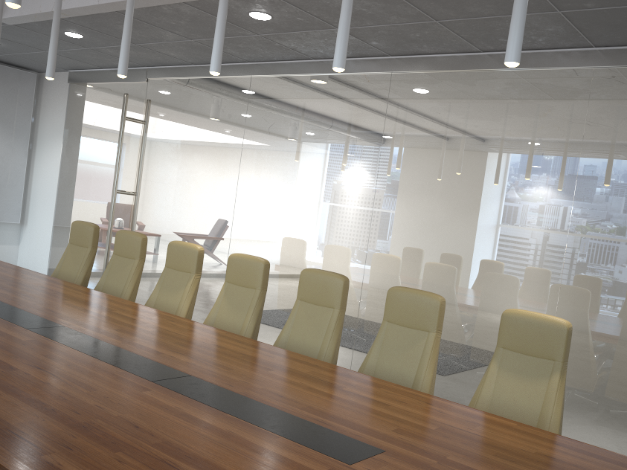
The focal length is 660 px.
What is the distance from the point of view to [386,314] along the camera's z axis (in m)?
4.58

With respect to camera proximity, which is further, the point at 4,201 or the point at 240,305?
the point at 4,201

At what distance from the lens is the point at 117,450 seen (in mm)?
2371

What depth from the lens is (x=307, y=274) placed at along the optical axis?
198 inches

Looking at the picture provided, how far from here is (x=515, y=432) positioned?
323 centimetres

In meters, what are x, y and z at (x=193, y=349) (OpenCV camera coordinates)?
(-0.74, 0.71, 4.08)

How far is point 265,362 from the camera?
398cm

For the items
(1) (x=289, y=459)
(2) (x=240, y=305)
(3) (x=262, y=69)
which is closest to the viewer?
(1) (x=289, y=459)

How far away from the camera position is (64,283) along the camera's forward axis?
5916 millimetres

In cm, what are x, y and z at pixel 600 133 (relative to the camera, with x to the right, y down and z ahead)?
(238, -84, 546)

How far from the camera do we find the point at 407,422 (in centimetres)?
316

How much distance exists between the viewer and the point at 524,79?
5.89 meters

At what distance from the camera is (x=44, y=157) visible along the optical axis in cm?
1087

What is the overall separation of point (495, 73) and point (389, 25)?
1137 mm

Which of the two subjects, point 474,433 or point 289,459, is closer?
point 289,459

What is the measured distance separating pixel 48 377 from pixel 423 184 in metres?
4.24

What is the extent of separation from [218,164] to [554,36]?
4348mm

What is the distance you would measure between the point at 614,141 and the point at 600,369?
1.87 m

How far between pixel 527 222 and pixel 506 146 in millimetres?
727

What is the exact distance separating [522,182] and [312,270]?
217 cm

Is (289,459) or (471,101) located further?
(471,101)

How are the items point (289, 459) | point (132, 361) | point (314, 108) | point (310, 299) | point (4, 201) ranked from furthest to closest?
point (4, 201) > point (314, 108) > point (310, 299) > point (132, 361) > point (289, 459)

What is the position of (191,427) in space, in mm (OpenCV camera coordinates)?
(-501, 790, 2704)
